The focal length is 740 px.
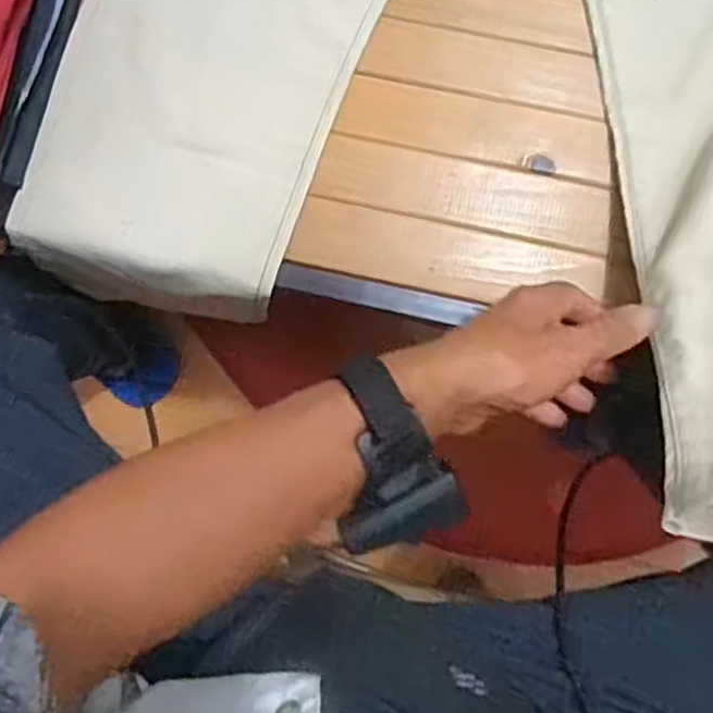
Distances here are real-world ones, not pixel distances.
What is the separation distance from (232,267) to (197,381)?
37.9 cm

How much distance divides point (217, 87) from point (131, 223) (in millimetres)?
116

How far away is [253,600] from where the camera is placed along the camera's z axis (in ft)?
1.494

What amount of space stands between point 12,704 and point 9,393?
0.270m

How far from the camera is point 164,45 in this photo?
49.7 cm

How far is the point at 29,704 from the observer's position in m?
0.292

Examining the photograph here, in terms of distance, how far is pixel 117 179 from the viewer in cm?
49.8

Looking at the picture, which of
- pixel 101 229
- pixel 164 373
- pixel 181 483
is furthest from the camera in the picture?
pixel 164 373

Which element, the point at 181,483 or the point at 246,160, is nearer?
the point at 181,483

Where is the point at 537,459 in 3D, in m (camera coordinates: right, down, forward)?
(0.153, 0.082, 0.674)

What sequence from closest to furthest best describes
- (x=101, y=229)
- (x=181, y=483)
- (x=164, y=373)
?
(x=181, y=483) → (x=101, y=229) → (x=164, y=373)

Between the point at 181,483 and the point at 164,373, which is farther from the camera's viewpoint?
the point at 164,373

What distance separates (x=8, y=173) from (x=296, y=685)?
14.84 inches

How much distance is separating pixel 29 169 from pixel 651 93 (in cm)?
45.5

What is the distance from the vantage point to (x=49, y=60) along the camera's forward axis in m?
0.496

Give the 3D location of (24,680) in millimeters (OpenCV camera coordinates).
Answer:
(-124, 116, 296)

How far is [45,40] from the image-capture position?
48.5 centimetres

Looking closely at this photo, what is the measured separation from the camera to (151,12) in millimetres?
495

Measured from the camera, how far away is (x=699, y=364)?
1.368 ft

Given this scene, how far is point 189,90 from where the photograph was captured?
1.648 feet

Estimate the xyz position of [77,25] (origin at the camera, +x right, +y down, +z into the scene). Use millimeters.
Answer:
(-212, -249, 511)

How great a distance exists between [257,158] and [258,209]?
0.123 feet

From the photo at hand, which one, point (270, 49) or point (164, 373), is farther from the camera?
point (164, 373)
